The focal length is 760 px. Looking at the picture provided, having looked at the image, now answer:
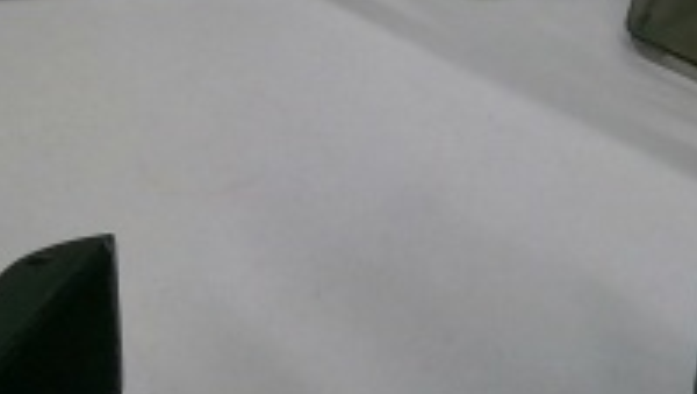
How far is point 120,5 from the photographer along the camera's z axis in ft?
0.79

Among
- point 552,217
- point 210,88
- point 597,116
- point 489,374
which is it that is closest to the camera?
point 489,374

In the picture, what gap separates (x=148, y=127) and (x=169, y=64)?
27 mm

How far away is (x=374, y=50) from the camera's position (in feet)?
0.70

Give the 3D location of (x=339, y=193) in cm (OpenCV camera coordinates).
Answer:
(-0.2, -0.1, 17.7)

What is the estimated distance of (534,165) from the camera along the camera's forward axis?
17.8cm

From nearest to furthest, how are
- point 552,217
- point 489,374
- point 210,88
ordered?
point 489,374, point 552,217, point 210,88

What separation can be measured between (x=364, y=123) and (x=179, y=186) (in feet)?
0.16

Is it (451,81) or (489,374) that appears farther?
(451,81)

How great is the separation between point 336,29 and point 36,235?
10.0 centimetres

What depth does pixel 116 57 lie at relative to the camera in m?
0.22

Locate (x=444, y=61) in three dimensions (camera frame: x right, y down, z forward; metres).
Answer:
(0.026, -0.037, 0.207)

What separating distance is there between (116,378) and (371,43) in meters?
0.14

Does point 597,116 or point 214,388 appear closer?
point 214,388

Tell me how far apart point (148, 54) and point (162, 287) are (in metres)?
0.09

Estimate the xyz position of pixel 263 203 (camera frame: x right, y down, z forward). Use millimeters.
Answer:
(-20, 2, 177)

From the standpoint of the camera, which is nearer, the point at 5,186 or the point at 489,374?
the point at 489,374

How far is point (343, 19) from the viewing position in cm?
22.4

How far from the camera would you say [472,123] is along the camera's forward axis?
19.0 centimetres

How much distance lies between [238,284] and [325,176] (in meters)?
0.04

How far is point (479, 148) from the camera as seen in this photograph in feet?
0.60

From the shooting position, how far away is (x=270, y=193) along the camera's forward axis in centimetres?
17.9

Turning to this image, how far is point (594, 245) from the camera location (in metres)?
0.16
